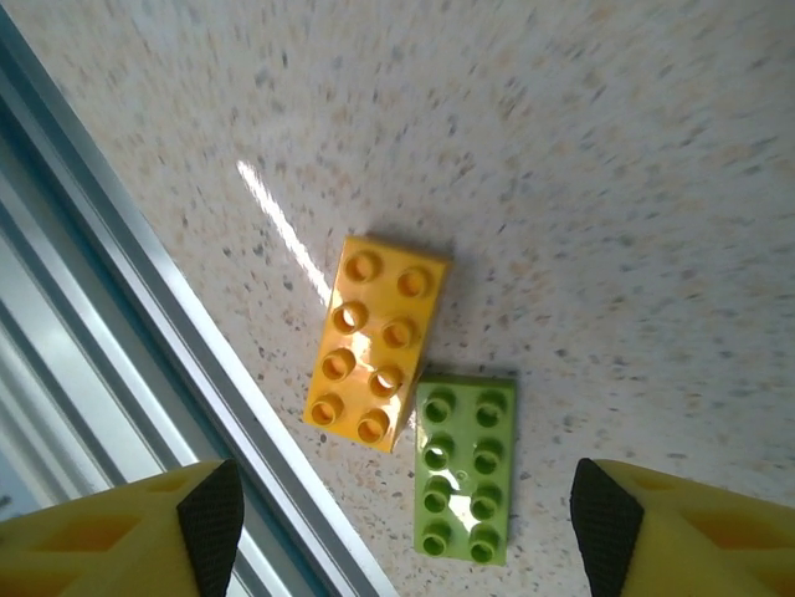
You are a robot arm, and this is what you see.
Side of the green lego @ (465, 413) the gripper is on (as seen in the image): left
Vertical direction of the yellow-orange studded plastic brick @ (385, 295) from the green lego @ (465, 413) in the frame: up
